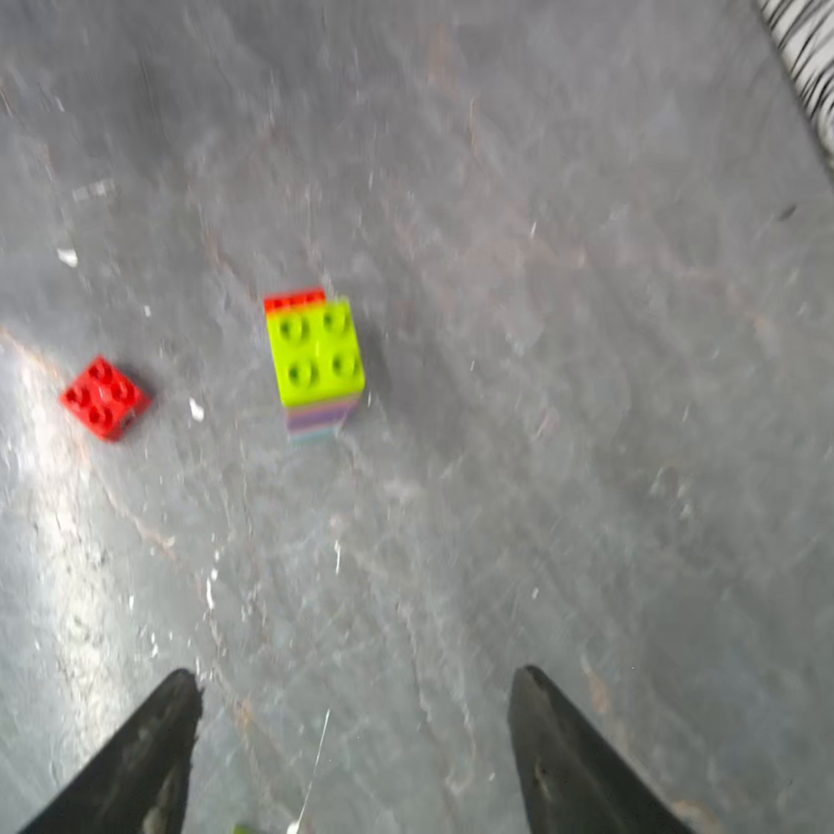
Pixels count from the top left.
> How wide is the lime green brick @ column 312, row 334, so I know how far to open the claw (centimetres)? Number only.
3.2
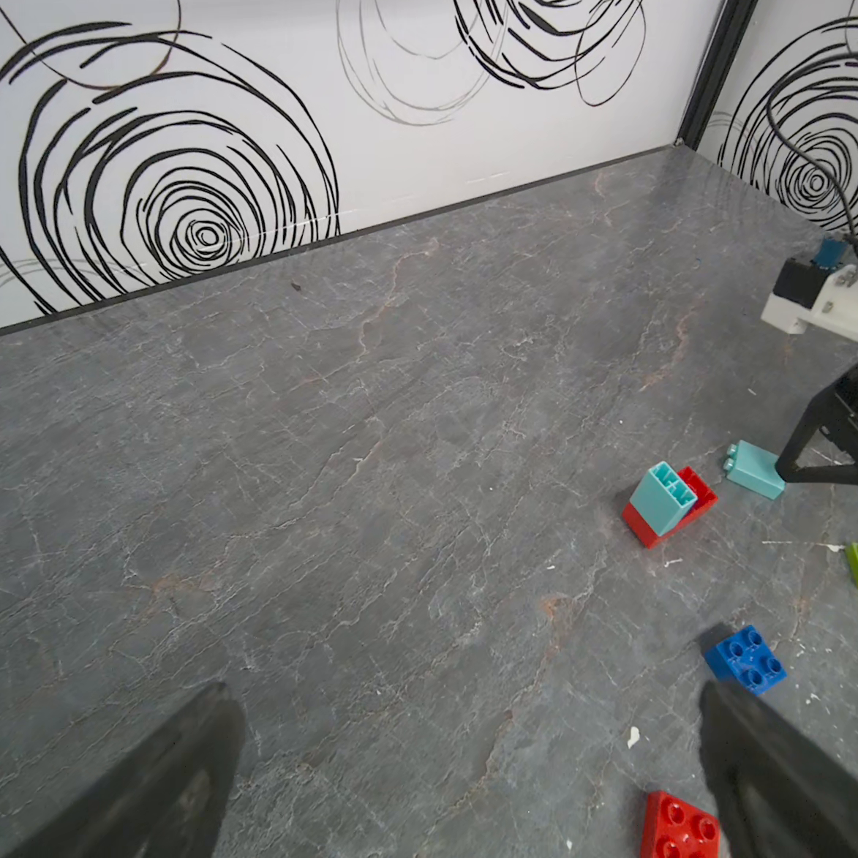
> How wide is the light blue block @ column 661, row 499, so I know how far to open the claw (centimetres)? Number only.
3.7
